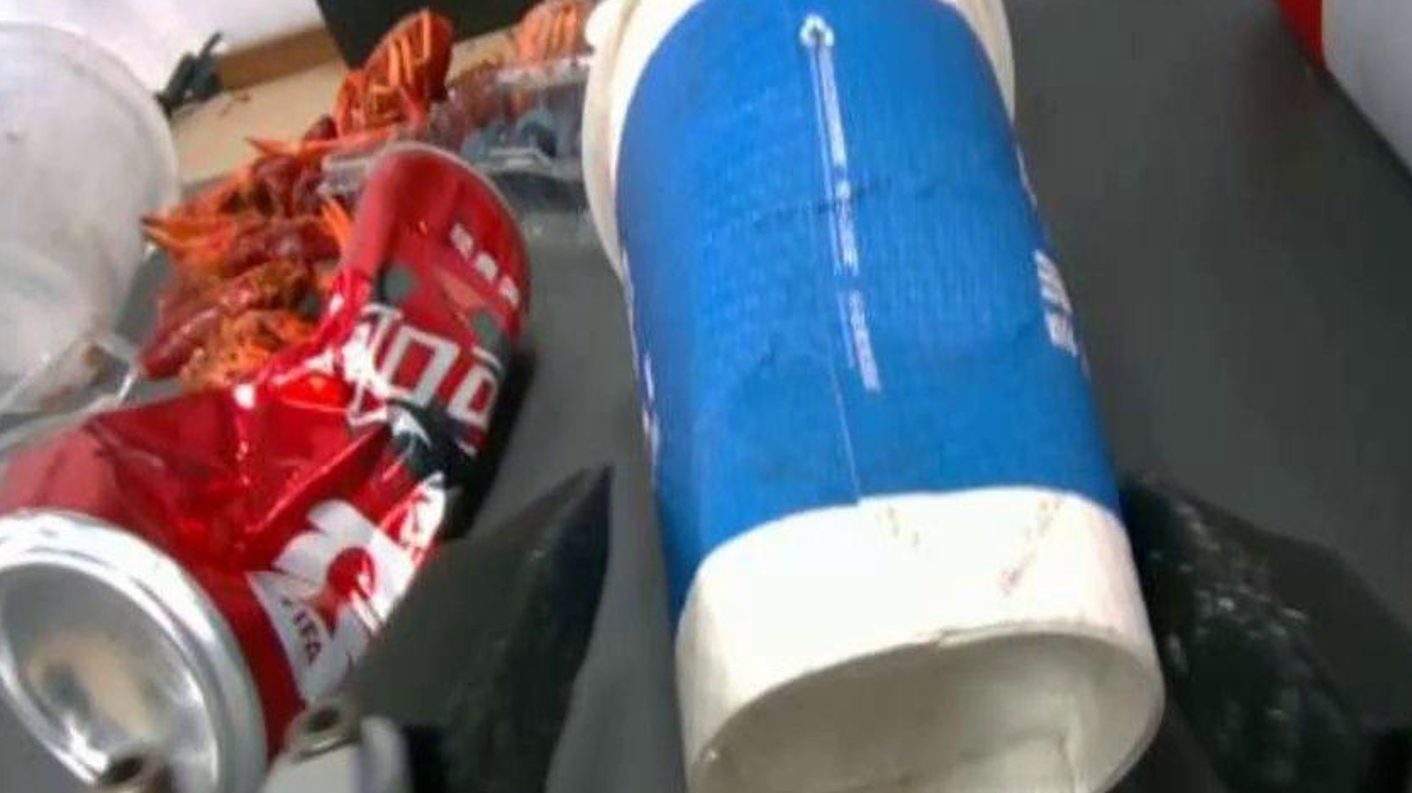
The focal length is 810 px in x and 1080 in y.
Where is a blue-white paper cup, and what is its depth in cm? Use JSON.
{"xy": [834, 321], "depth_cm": 10.7}
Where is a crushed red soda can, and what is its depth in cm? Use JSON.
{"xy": [197, 553], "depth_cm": 14.7}
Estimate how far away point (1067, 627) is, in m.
0.095
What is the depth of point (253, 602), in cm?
15.1
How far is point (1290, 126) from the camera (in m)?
0.230
